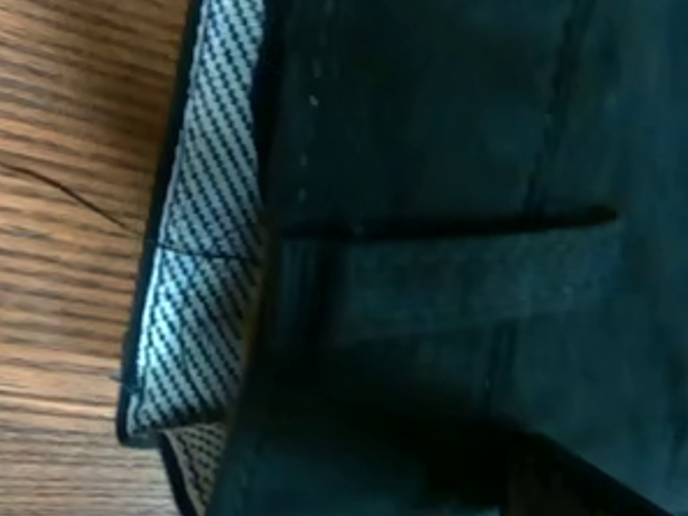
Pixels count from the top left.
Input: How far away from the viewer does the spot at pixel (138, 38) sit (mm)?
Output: Approx. 99 mm
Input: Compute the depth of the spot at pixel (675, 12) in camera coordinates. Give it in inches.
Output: Approx. 5.0 in
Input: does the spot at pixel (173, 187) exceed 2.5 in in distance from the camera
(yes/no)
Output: Yes
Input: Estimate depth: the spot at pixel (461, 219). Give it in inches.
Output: Approx. 4.8 in
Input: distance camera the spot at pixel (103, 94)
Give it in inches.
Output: Approx. 3.9 in
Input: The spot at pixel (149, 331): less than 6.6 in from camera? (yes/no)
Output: Yes
